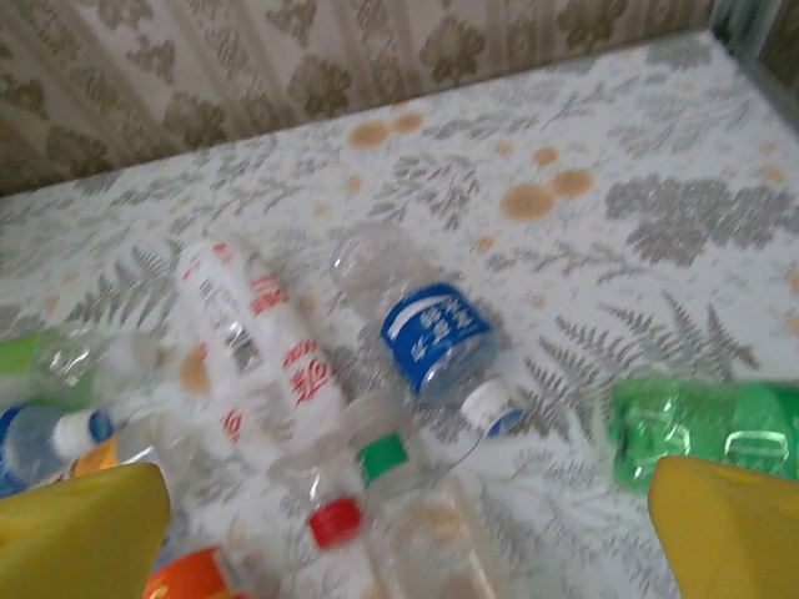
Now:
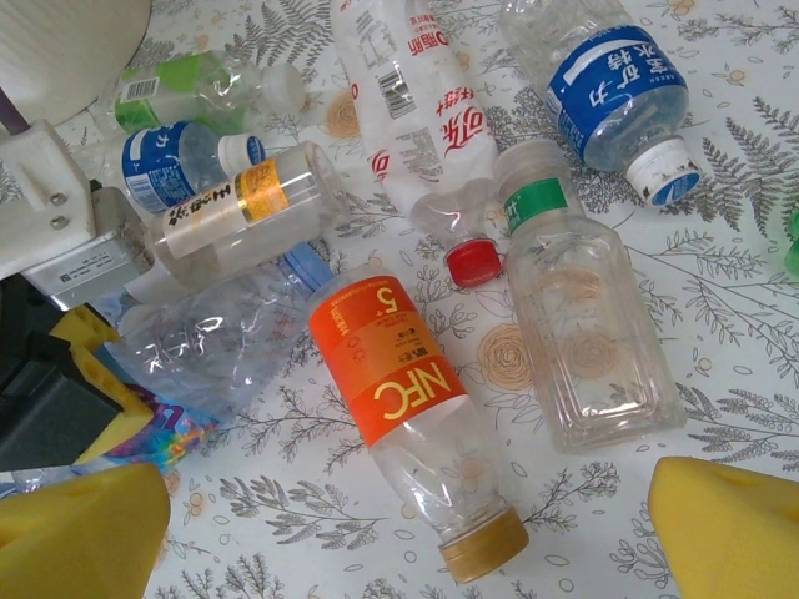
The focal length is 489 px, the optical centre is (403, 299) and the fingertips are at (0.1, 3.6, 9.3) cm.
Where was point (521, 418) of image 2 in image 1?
out of view
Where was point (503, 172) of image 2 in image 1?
[349, 428]
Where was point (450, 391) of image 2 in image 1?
out of view
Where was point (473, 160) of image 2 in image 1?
[322, 412]
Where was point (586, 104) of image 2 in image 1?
[410, 357]
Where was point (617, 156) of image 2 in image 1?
[451, 394]
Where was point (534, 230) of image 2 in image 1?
[384, 490]
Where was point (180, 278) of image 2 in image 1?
out of view
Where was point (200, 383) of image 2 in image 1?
out of view
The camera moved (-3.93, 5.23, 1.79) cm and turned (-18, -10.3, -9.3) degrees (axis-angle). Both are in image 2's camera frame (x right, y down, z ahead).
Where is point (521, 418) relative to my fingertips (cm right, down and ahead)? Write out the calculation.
In image 1: out of view, so can't triangulate
Depth ≈ 26.5 cm
Right of the camera = (x - centre x) × depth / focal length = (521 - 403) × 26.5 / 489 = 6.4 cm
Down from the camera = (y - centre y) × depth / focal length = (418 - 299) × 26.5 / 489 = 6.4 cm
Offset = (right, down, depth) - fingertips = (6.4, 6.4, 26.5) - (0.1, 3.6, 9.3) = (6.3, 2.8, 17.2) cm
Between the fingers? no
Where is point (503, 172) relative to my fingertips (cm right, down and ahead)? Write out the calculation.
In image 1: (349, 428)
Lens distortion: small
With the camera's turn undone = (349, 428) rotated by (18, 10.3, 9.3) degrees = (431, 269)
Parallax in y = 269 - 172 = 97 px
Pixels from centre = 269 - 299 = -30 px
Depth = (focal length × move down - pixels from centre × move ahead) / parallax = (489 × 5.23 - (-30) × 1.79) / 97 = (2557.47 - (-53.7)) / 97 = 2611.17 / 97 = 26.9 cm
Right of the camera = (x - centre x) × depth / focal length = (503 - 403) × 26.9 / 489 = 5.5 cm
Down from the camera = (y - centre y) × depth / focal length = (172 - 299) × 26.9 / 489 = -7.0 cm
Offset = (right, down, depth) - fingertips = (5.5, -7.0, 26.9) - (0.1, 3.6, 9.3) = (5.4, -10.6, 17.6) cm
Between the fingers? no
